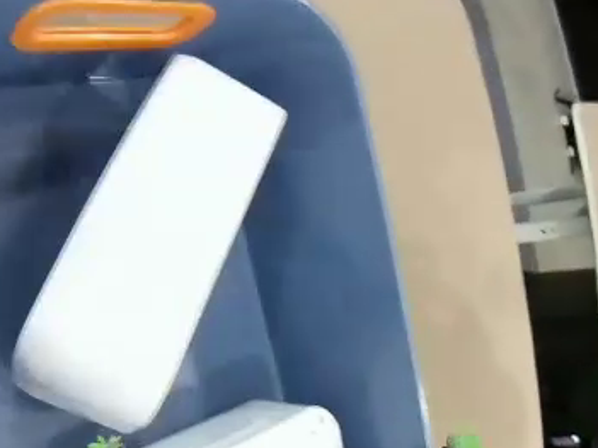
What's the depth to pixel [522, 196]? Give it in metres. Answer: Around 2.515 metres
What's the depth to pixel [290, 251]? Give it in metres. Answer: Around 0.308 metres
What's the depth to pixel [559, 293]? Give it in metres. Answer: Around 2.064 metres
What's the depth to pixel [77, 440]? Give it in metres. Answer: Around 0.241 metres
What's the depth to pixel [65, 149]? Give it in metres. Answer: Around 0.254 metres
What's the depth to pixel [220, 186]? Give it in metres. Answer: Around 0.241 metres
